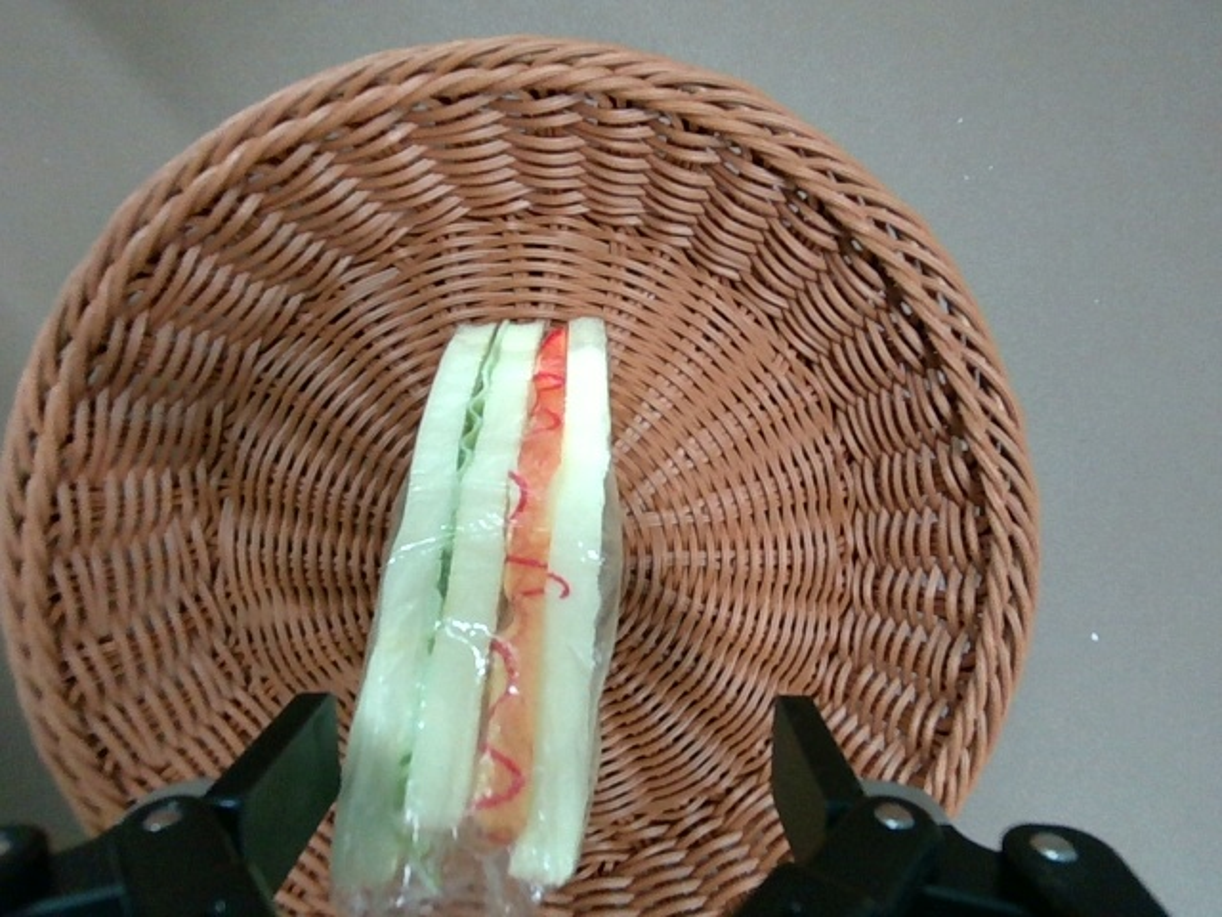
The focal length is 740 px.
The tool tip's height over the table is 10.3 centimetres.
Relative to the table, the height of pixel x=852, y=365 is 2.8 centimetres.
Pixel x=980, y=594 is 5.4 centimetres above the table.
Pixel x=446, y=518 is 8.3 centimetres above the table.
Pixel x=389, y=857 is 12.9 centimetres above the table.
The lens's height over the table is 25.9 centimetres.
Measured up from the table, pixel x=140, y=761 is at 4.3 centimetres.
